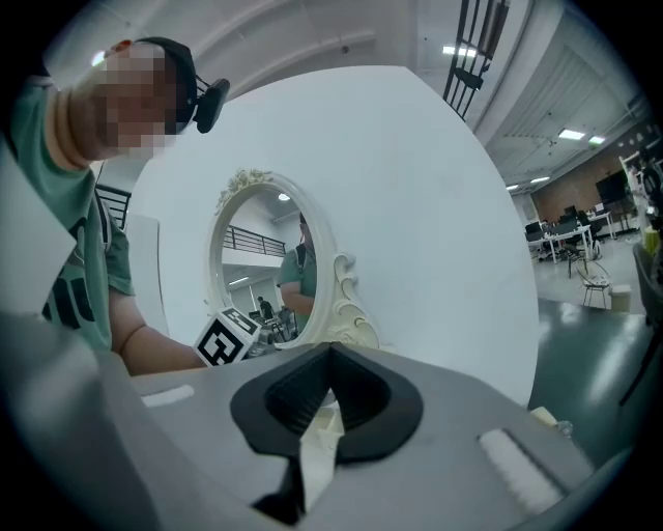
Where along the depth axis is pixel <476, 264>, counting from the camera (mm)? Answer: Looks like 355 mm.
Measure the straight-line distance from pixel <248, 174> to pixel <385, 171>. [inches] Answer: Around 17.9 in.
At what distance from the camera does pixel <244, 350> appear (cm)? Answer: About 15.7 cm.
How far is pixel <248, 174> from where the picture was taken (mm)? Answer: I'd say 460 mm.
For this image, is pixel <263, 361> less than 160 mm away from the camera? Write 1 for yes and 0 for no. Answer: 1
